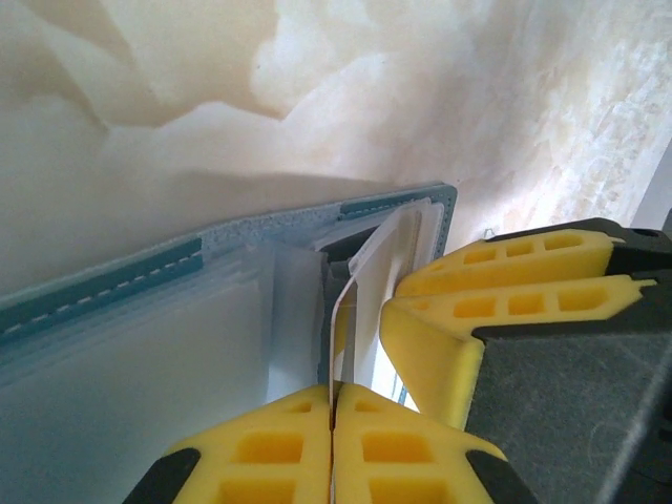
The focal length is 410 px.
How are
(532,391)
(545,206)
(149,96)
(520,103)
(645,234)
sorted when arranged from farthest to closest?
(545,206), (520,103), (645,234), (532,391), (149,96)

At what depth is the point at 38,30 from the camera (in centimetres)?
5.3

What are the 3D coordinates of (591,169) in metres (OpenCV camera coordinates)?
(0.176, -0.058, 0.274)

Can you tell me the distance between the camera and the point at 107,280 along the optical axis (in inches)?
2.82

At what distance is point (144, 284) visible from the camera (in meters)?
0.077

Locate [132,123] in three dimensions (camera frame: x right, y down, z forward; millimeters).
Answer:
(-31, -21, 66)

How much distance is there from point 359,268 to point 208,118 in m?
0.050

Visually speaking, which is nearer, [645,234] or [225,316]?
[225,316]

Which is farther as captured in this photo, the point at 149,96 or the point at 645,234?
the point at 645,234

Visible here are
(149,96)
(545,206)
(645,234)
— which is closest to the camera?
(149,96)

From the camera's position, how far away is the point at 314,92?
8.9 cm

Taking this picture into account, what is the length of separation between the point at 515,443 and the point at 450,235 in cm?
8.6

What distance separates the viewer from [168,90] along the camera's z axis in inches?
2.66

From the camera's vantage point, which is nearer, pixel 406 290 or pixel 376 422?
pixel 376 422

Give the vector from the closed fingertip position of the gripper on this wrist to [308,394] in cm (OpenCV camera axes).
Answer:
(-0.5, -0.6, -1.0)

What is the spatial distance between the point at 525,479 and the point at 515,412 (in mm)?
19

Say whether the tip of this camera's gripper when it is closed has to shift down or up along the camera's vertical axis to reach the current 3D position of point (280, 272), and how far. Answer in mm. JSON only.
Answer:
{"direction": "up", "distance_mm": 30}

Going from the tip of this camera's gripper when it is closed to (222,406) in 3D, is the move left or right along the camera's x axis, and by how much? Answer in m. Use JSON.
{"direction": "left", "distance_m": 0.027}

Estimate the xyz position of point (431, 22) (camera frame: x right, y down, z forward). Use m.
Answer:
(0.026, -0.060, 0.106)

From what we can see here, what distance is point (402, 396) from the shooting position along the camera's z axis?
0.578ft

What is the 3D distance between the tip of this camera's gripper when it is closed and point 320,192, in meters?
0.051

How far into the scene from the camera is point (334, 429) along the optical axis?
0.070m

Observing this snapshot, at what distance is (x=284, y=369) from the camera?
107mm

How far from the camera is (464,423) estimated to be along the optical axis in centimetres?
9.7

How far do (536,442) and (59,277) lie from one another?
10.0 cm

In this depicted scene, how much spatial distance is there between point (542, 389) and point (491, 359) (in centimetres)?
1.1

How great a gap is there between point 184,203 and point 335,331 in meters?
0.044
